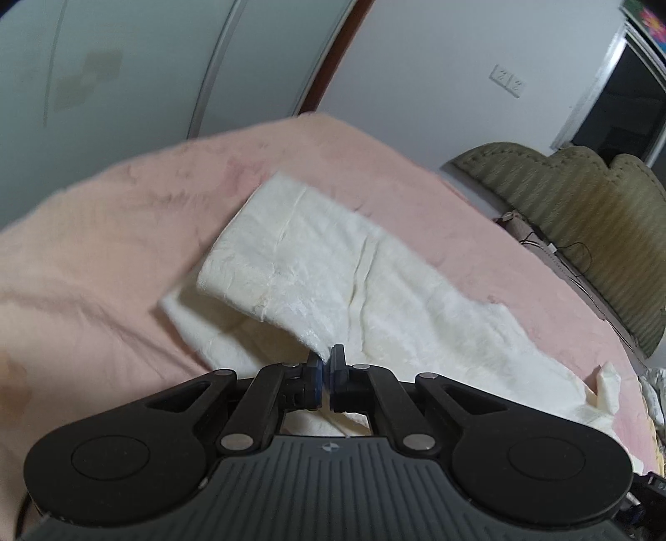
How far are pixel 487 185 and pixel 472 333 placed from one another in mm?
1337

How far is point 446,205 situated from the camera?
1.941 feet

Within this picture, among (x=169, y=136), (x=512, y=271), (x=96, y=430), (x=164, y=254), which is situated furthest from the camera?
(x=169, y=136)

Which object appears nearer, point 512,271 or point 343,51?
point 512,271

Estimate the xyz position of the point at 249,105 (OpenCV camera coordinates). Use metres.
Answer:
(-0.298, -0.670, 1.018)

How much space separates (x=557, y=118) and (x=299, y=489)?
171.7 cm

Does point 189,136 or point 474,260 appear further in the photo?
point 189,136

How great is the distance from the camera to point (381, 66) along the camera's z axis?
49.08 inches

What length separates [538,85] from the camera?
1002 mm

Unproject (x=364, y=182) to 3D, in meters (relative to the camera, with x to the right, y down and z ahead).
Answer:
(0.057, -0.154, 0.467)

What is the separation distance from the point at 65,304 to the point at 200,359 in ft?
0.333

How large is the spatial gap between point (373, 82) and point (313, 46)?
0.371 meters

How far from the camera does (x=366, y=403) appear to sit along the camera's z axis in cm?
10.2

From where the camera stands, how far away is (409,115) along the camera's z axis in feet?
4.358

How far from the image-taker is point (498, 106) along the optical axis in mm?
1137

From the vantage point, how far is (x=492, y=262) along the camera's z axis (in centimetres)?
51.8

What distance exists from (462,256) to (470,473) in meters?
0.461

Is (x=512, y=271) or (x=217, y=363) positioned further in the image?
(x=512, y=271)

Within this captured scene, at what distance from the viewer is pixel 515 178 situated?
1.233 metres

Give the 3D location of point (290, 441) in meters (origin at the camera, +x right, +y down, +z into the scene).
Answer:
(-0.008, 0.035, 0.061)

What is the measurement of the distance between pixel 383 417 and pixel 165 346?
0.441 feet

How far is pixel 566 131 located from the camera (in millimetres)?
1050

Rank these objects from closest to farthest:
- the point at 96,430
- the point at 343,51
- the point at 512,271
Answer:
the point at 96,430
the point at 512,271
the point at 343,51
